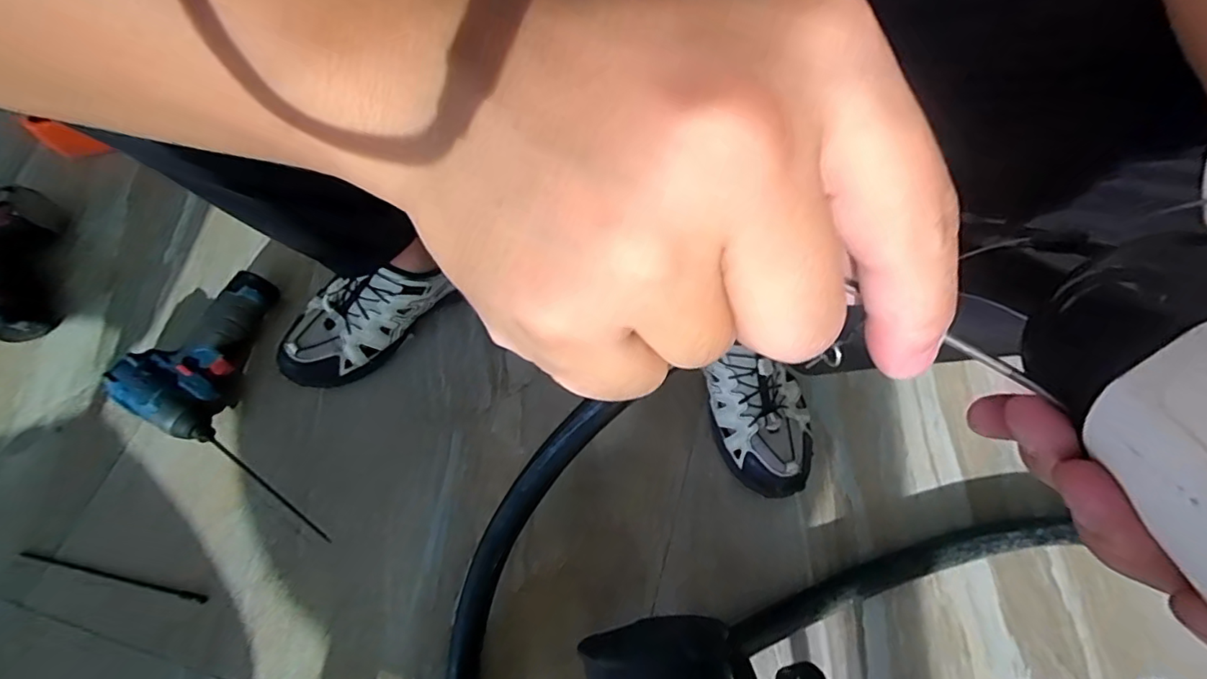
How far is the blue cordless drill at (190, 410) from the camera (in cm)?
59.9
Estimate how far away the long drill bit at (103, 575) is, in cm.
54.7
